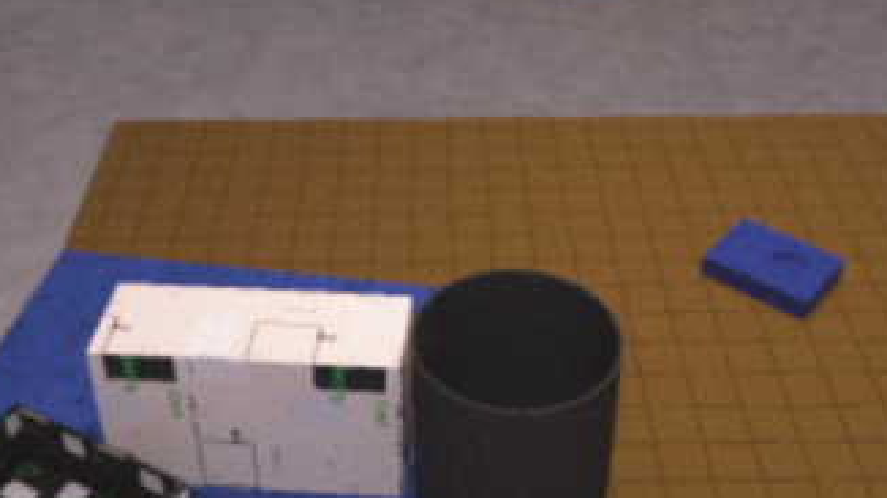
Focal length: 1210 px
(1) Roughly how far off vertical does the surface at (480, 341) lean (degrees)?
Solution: 0 deg
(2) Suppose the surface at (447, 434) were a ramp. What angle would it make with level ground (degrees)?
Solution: 90 deg
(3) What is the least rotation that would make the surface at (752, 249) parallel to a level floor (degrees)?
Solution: 0 deg
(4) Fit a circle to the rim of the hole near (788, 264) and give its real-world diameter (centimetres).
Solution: 2.6 centimetres
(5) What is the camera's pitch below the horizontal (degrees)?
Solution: 38 deg
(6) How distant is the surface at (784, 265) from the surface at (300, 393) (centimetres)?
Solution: 37.7 centimetres
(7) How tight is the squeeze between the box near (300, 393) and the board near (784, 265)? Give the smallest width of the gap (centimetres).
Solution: 24.8 centimetres
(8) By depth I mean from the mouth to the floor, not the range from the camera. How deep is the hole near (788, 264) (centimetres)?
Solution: 0.3 centimetres
